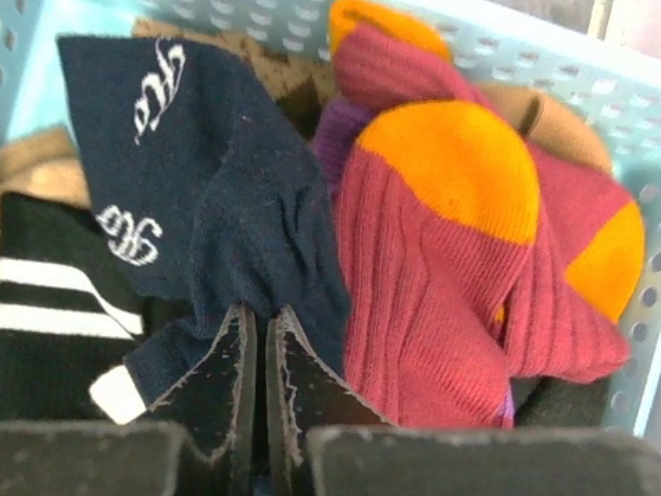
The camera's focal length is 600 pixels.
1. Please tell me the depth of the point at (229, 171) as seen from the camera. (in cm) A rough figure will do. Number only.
15
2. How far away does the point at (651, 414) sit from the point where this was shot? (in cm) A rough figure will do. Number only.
24
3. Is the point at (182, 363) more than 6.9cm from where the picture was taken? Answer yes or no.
yes
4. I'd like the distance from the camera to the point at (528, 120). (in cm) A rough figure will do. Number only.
23
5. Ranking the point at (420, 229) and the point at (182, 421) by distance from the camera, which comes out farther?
point at (420, 229)
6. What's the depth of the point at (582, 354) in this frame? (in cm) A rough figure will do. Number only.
23
